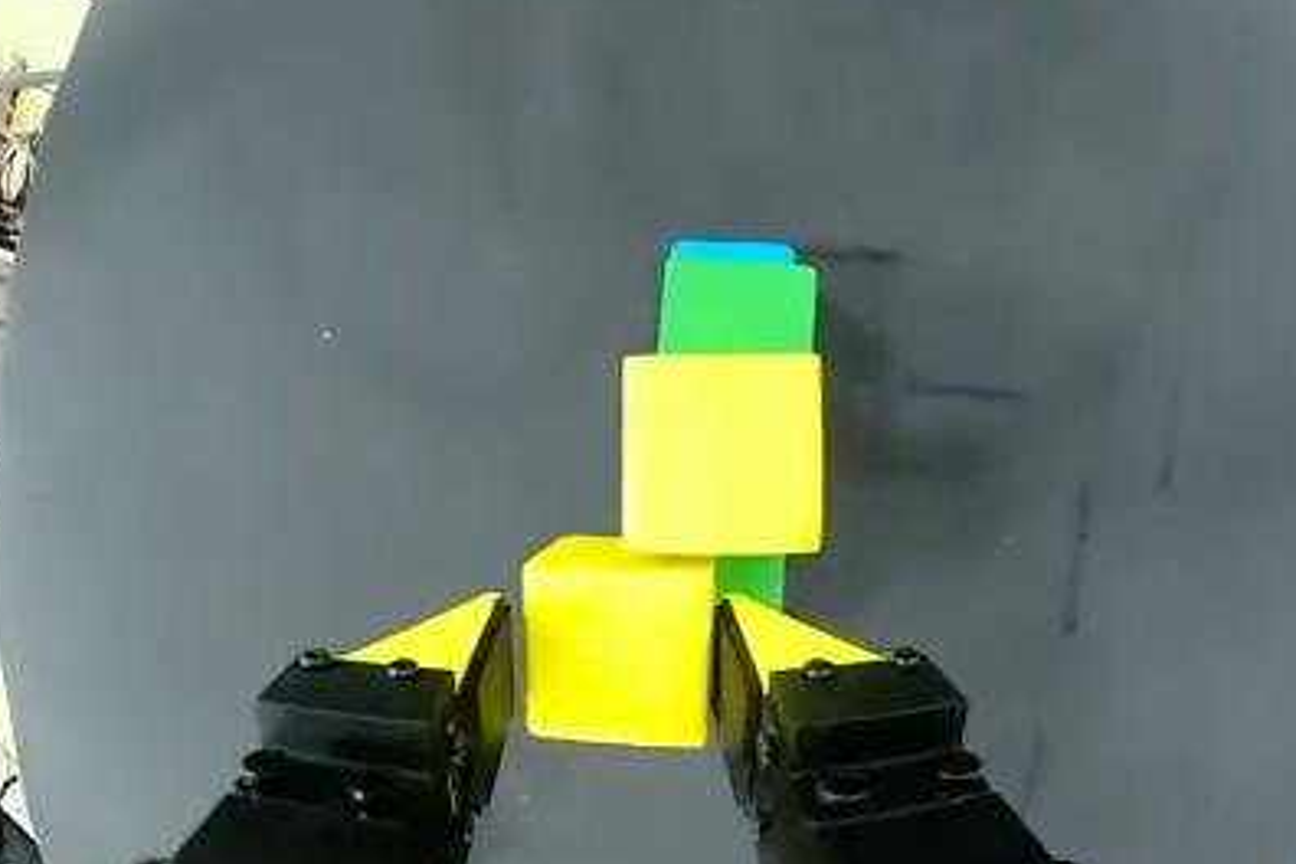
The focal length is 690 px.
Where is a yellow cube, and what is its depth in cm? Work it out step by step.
Location: (721, 427)
Edge pixels: (723, 355), (723, 554)
Size in the image = 554 - 355 = 199 px
Actual size ~ 3.0 cm
Depth = focal length * actual size / size in the image = 690 * 3.0 / 199 = 10.4 cm
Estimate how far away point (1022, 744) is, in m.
0.16
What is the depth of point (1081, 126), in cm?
18.2
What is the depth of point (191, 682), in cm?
20.6
